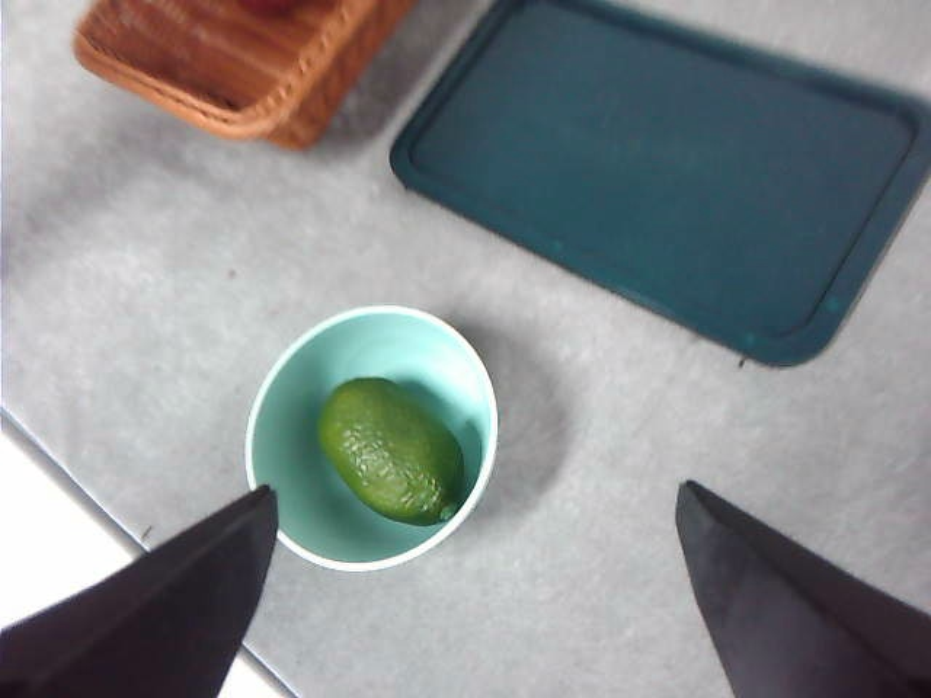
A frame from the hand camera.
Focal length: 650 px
Operator: what's the side-to-side gap from the fingers to the bowl at (x=293, y=384)
I need it in centimeters. Positive means right.
Robot: -9.2
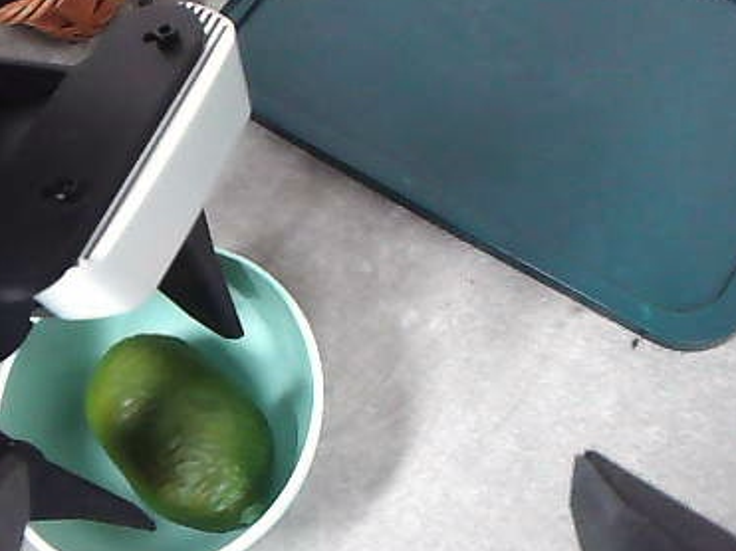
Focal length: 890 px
Operator: what's the side-to-side gap from the fingers to the avocado
I need it in centimeters. Count right as positive.
Robot: -4.1
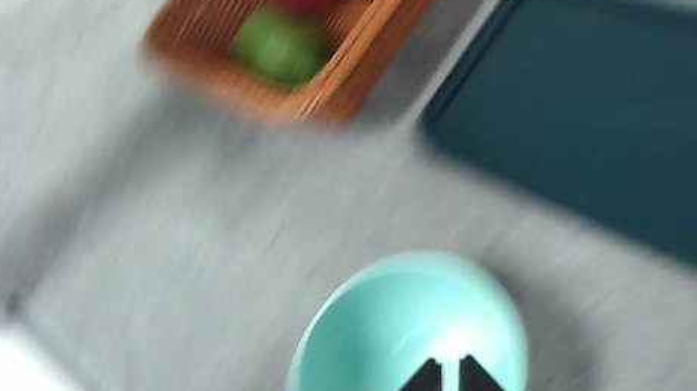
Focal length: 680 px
Operator: what's the side-to-side gap from the fingers to the avocado
I need it in centimeters. Use signs: + is right.
Robot: -11.6
